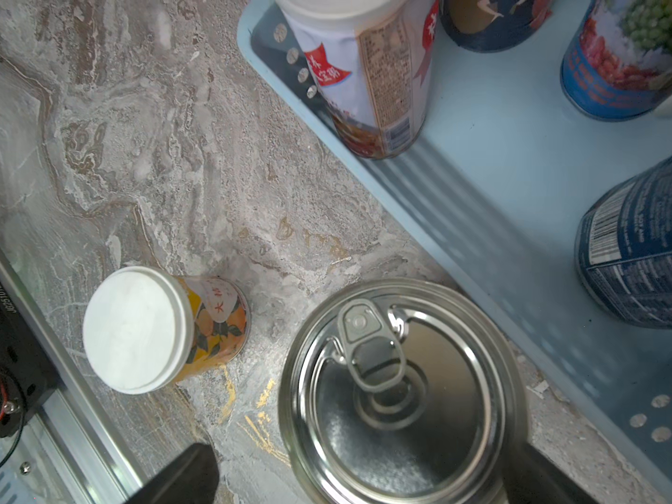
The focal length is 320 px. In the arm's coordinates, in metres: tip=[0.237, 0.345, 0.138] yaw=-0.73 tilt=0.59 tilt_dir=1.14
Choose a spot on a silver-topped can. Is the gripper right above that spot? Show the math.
Silver-topped can: at (401, 411)
Going straight down, the gripper lands at: (376, 436)
Error right in the picture ≈ 0.009 m
Error up in the picture ≈ 0.009 m
Picture right, in the arm's axes = (cos(yaw), sin(yaw)) = (cos(-0.73), sin(-0.73)) = (0.745, -0.667)
Picture up, in the arm's axes = (-sin(yaw), cos(yaw)) = (0.667, 0.745)
Move = error right × picture right + error up × picture up = 0.009 × (0.745, -0.667) + 0.009 × (0.667, 0.745) = (0.013, 0.001) m
Target = tip + move = (0.237, 0.345) + (0.013, 0.001) = (0.250, 0.346) m
Length of the move = √(0.013² + 0.001²) = 0.013 m
Lined up (within 0.02 m)? 0.013 < 0.02, so yes
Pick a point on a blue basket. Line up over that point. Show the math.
Blue basket: at (492, 161)
Going straight down, the gripper lands at: (376, 436)
Error right in the picture ≈ 0.063 m
Error up in the picture ≈ 0.137 m
Picture right, in the arm's axes = (cos(yaw), sin(yaw)) = (cos(-0.73), sin(-0.73)) = (0.745, -0.667)
Picture up, in the arm's axes = (-sin(yaw), cos(yaw)) = (0.667, 0.745)
Move = error right × picture right + error up × picture up = 0.063 × (0.745, -0.667) + 0.137 × (0.667, 0.745) = (0.138, 0.060) m
Target = tip + move = (0.237, 0.345) + (0.138, 0.060) = (0.375, 0.405) m
Length of the move = √(0.138² + 0.060²) = 0.150 m
Lined up to begin with (within 0.02 m)? 0.150 ≥ 0.02, so no
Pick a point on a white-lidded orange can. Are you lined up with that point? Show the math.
White-lidded orange can: at (138, 328)
Going straight down, the gripper lands at: (376, 436)
Error right in the picture ≈ -0.136 m
Error up in the picture ≈ 0.032 m
Picture right, in the arm's axes = (cos(yaw), sin(yaw)) = (cos(-0.73), sin(-0.73)) = (0.745, -0.667)
Picture up, in the arm's axes = (-sin(yaw), cos(yaw)) = (0.667, 0.745)
Move = error right × picture right + error up × picture up = -0.136 × (0.745, -0.667) + 0.032 × (0.667, 0.745) = (-0.080, 0.115) m
Target = tip + move = (0.237, 0.345) + (-0.080, 0.115) = (0.157, 0.460) m
Length of the move = √((-0.080)² + 0.115²) = 0.140 m
Lined up (within 0.02 m)? 0.140 ≥ 0.02, so no
